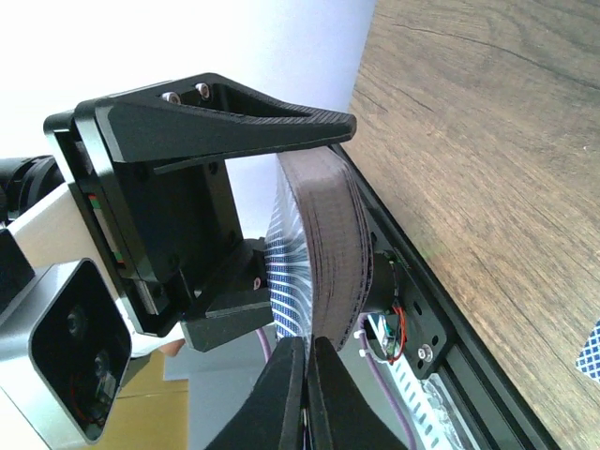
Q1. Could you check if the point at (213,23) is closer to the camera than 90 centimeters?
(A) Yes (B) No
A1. A

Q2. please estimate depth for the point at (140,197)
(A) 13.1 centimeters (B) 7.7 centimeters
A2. A

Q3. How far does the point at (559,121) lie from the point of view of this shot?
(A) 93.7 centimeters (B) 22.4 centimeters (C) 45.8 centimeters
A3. B

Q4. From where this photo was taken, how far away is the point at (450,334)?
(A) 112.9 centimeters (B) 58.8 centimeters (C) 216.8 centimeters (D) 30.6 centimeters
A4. D

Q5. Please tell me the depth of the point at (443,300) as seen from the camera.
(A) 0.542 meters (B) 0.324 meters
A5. B

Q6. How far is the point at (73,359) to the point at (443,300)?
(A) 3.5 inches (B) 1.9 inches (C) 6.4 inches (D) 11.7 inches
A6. D

